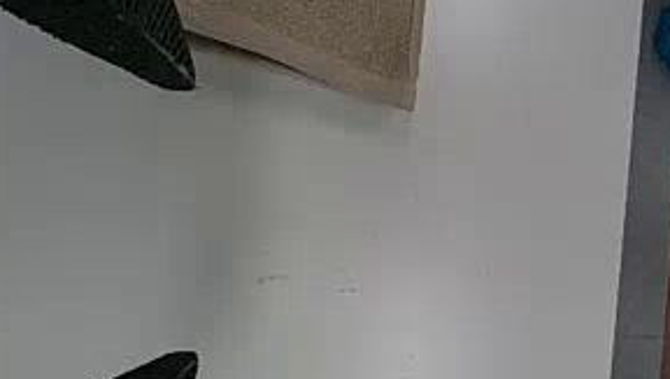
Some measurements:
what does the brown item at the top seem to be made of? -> it looks like some kind of woven or textured fabric.
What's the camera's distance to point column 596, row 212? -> Depth: 0.413 m.
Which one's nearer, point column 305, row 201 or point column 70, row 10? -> Pretty sure it's point column 70, row 10.
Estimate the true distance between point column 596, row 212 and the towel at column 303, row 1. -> I'd say 0.297 m.
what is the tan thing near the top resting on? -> the white table
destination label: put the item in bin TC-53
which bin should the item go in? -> TC-53
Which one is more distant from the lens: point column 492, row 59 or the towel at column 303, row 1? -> Point column 492, row 59, I'd say.
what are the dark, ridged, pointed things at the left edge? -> the gripper's fingers
